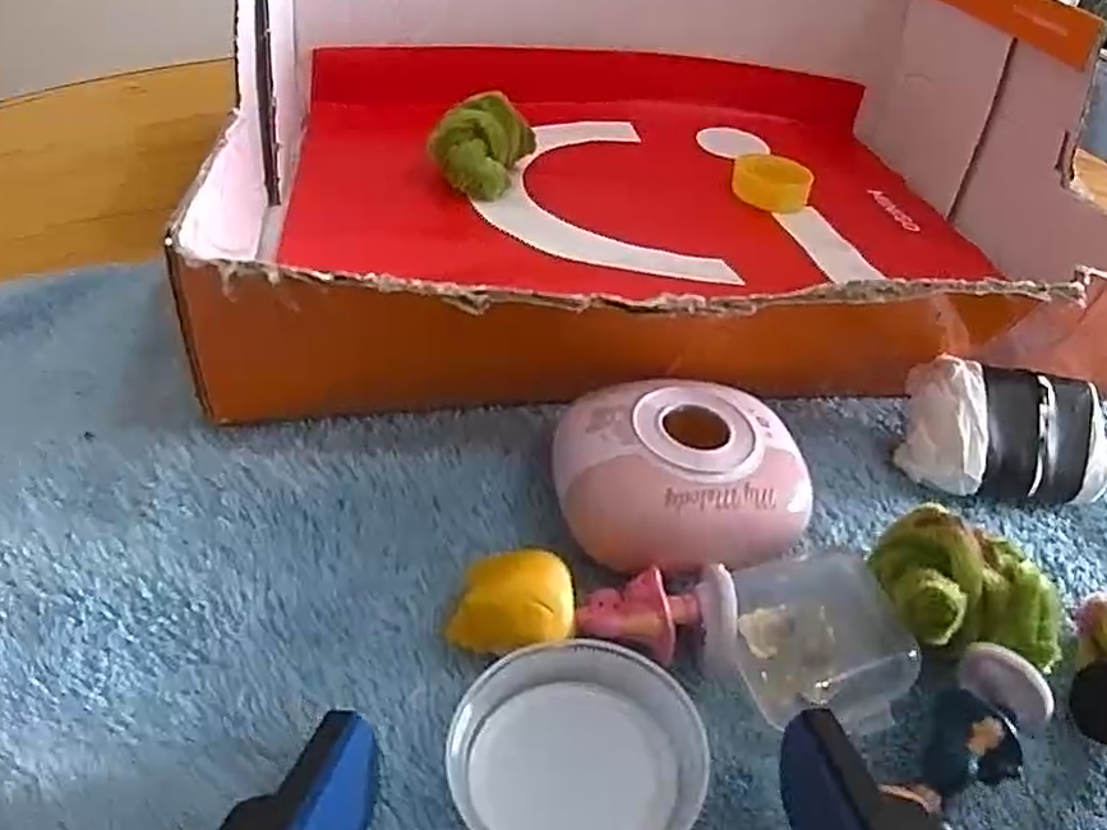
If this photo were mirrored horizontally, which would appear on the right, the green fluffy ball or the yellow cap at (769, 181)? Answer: the green fluffy ball
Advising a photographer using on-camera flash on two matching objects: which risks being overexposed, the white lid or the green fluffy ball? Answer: the white lid
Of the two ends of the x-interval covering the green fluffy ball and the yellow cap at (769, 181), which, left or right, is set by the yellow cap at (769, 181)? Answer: right
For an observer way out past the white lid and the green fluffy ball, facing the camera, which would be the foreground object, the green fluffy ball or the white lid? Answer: the green fluffy ball
